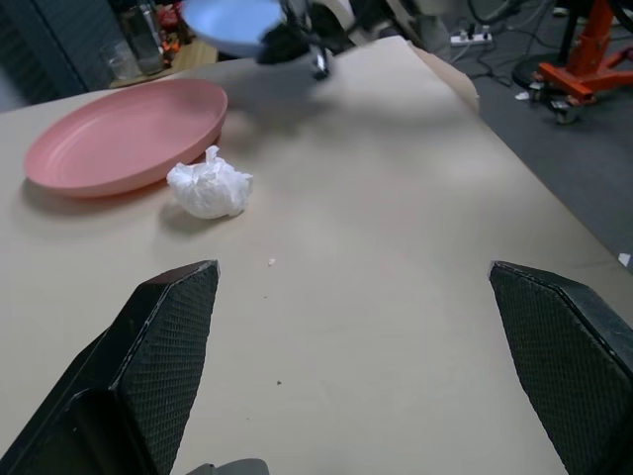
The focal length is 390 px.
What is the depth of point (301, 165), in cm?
32.9
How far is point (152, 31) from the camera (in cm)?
100.6
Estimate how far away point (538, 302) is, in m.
0.080
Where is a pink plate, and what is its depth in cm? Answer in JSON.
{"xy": [111, 139], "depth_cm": 41.1}
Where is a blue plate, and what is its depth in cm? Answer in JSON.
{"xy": [203, 15], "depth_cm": 43.6}
